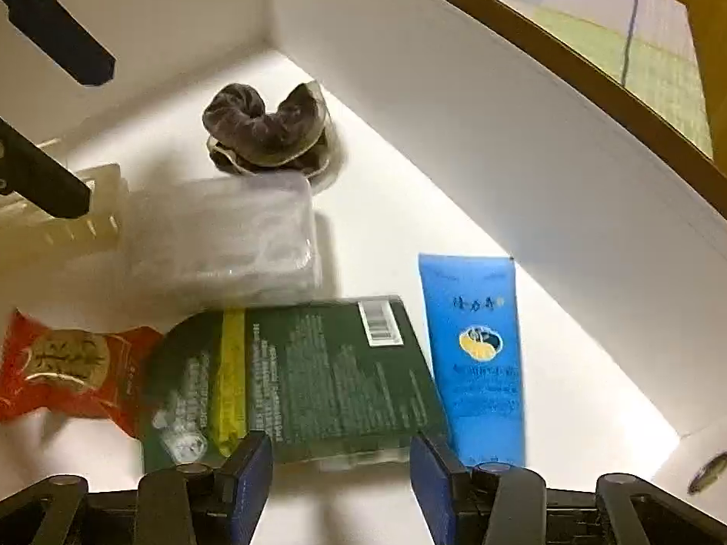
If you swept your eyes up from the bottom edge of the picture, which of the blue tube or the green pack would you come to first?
The green pack
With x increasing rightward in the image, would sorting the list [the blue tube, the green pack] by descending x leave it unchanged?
Yes
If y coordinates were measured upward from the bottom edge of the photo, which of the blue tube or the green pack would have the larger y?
The blue tube
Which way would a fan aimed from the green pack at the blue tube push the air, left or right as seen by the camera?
Right
